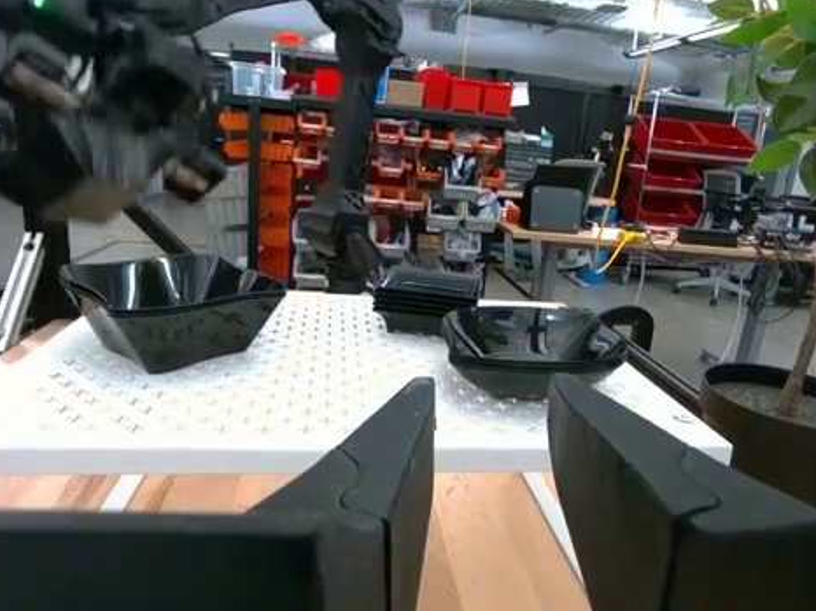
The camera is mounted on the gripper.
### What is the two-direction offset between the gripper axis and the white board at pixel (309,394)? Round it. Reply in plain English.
Shift 6 cm left and 7 cm down.

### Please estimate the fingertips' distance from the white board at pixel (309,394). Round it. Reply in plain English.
roughly 16 cm

